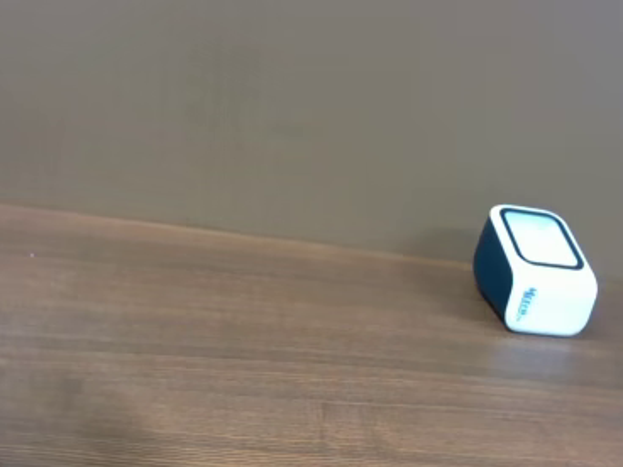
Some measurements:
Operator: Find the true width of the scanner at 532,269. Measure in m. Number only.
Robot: 0.117
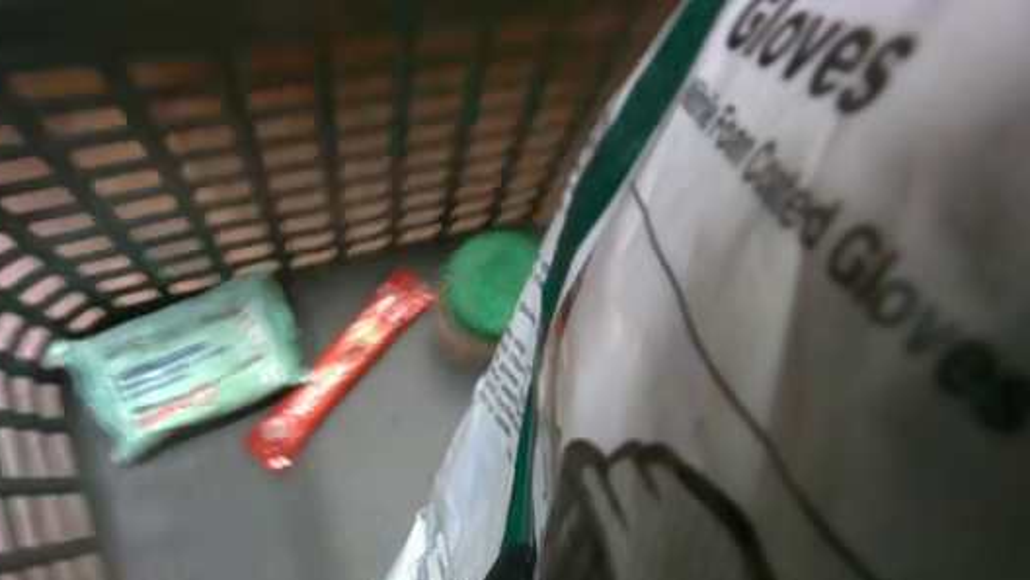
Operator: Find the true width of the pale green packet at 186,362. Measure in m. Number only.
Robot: 0.071
